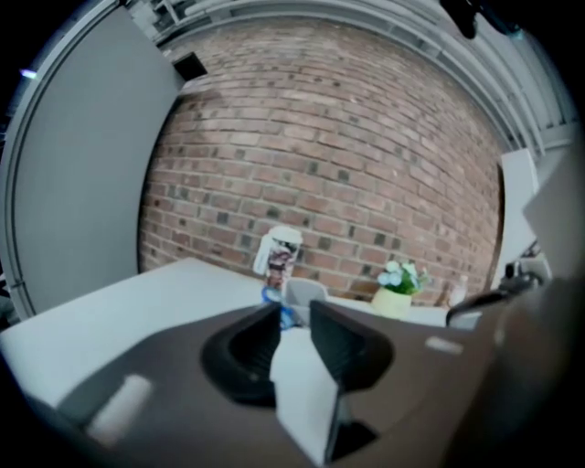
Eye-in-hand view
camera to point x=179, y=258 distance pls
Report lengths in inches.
18.1 inches, roughly.
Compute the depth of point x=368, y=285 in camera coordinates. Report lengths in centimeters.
Its depth is about 44.9 centimeters.
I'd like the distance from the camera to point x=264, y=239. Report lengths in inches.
That's 13.8 inches.
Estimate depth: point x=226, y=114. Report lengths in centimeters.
Roughly 40.4 centimeters from the viewpoint.
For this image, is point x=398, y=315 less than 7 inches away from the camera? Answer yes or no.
No
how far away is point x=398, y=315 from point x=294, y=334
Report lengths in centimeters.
It comes to 37.3 centimeters.
